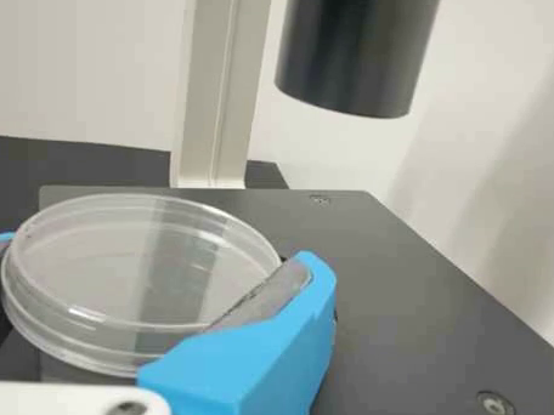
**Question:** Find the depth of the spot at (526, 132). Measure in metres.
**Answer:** 0.299 m.

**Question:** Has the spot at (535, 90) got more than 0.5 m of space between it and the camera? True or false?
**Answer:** False.

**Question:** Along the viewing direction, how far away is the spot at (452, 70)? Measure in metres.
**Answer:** 0.361 m.

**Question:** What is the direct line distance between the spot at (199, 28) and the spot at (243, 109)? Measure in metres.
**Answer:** 0.054 m.

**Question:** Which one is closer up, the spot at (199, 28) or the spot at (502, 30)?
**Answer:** The spot at (199, 28).

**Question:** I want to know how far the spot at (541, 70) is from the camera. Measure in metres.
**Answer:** 0.289 m.

